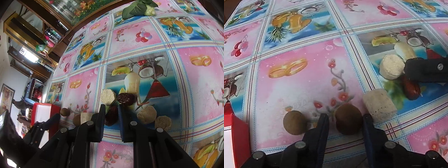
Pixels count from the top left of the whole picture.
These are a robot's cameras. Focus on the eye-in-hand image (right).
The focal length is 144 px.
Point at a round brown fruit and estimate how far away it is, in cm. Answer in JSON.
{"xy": [348, 120], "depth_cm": 11.1}
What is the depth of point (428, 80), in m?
0.109
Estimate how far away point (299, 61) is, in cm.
17.6
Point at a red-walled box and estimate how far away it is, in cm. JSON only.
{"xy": [240, 132], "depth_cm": 10.4}
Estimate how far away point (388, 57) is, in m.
0.152
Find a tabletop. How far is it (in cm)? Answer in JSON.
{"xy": [300, 85], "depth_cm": 15.5}
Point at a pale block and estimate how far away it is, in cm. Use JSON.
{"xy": [379, 105], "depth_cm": 11.3}
